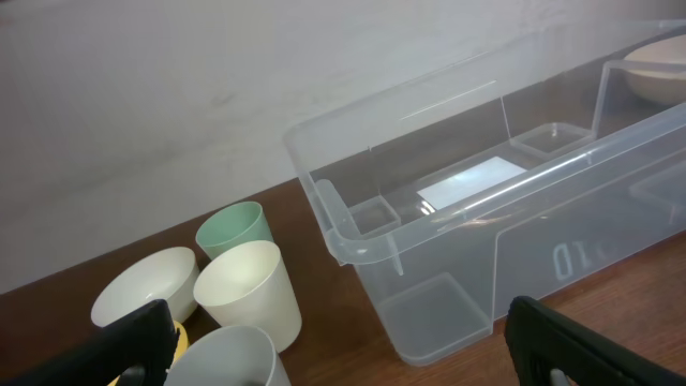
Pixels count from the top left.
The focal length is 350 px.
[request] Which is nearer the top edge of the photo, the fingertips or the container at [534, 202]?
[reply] the container at [534, 202]
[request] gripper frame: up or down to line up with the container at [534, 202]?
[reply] down
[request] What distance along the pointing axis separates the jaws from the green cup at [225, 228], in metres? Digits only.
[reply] 0.270
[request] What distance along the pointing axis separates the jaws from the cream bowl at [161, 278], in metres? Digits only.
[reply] 0.277
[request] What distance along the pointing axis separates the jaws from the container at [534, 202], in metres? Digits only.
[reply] 0.116
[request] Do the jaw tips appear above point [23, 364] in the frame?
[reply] yes
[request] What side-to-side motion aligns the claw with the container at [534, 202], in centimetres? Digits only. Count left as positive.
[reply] -11.6
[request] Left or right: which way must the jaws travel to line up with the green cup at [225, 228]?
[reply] left
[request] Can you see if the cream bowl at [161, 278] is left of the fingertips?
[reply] yes
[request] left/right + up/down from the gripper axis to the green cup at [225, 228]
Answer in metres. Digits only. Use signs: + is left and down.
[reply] [0.136, 0.140]
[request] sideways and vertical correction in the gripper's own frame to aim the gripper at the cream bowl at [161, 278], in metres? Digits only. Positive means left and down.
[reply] [0.233, 0.218]
